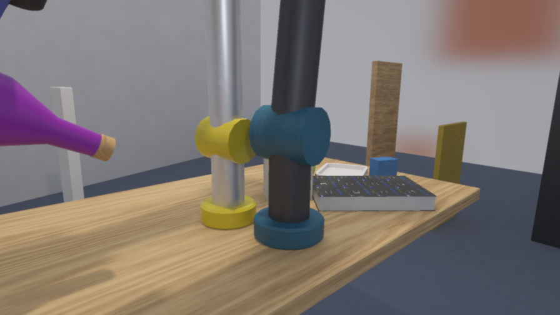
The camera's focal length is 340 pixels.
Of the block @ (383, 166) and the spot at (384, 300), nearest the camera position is the block @ (383, 166).
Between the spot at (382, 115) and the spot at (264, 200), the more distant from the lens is the spot at (382, 115).
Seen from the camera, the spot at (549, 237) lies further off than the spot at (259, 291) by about 188.1 centimetres.
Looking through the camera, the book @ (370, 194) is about 70.1 centimetres away.
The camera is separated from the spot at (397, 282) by 185.4 centimetres.
